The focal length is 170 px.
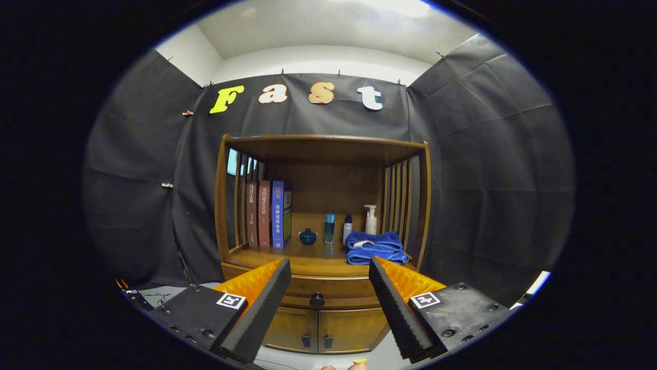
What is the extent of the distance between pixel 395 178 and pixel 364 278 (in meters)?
0.422

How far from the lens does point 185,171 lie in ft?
3.284

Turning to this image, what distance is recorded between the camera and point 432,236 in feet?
2.938

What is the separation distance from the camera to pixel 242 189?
52.9 centimetres

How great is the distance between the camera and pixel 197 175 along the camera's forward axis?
3.320 ft

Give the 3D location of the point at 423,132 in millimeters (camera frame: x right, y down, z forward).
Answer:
(718, -462, 1096)

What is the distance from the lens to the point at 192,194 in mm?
1001

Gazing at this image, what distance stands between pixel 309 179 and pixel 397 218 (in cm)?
40.7

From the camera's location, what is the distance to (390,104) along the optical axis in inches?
48.11

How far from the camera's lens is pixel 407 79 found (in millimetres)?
1289

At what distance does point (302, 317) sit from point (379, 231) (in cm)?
52.6

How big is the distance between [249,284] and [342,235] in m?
0.668

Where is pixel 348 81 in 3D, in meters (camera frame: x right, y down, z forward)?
(0.172, -1.040, 1.229)

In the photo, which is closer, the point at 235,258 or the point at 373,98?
the point at 235,258

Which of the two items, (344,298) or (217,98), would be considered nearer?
(344,298)

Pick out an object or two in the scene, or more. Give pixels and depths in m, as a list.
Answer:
- cabinet (322,242): 0.657 m
- tabletop (306,257): 0.483 m
- drawer (332,289): 0.356 m

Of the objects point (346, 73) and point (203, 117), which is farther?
point (346, 73)

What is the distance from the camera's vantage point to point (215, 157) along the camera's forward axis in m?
1.049
